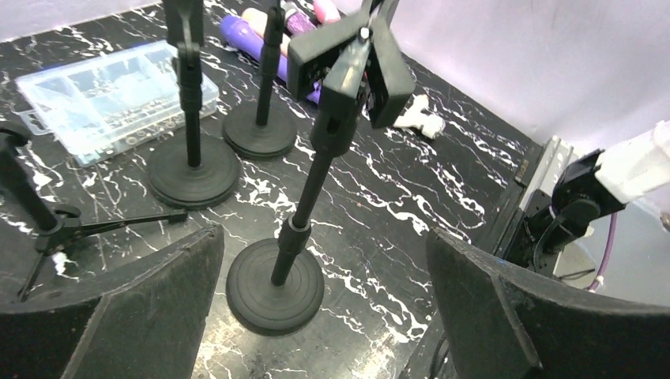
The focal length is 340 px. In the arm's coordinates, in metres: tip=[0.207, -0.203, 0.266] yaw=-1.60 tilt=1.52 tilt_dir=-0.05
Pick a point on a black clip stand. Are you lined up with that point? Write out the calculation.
Black clip stand: at (193, 179)
Going straight down, the gripper lands at: (261, 355)
Error right in the picture ≈ -0.107 m
Error up in the picture ≈ 0.192 m
Picture right, in the arm's axes = (cos(yaw), sin(yaw)) = (cos(-1.60), sin(-1.60)) = (-0.029, -1.000)
Picture up, in the arm's axes = (-sin(yaw), cos(yaw)) = (1.000, -0.029)
Move = error right · picture right + error up · picture up = -0.107 · (-0.029, -1.000) + 0.192 · (1.000, -0.029) = (0.195, 0.101) m
Goal = tip + move = (0.207, -0.203) + (0.195, 0.101) = (0.402, -0.102) m
Length of the move = √(0.195² + 0.101²) = 0.220 m
Lined up (within 0.02 m)? 0.220 ≥ 0.02, so no
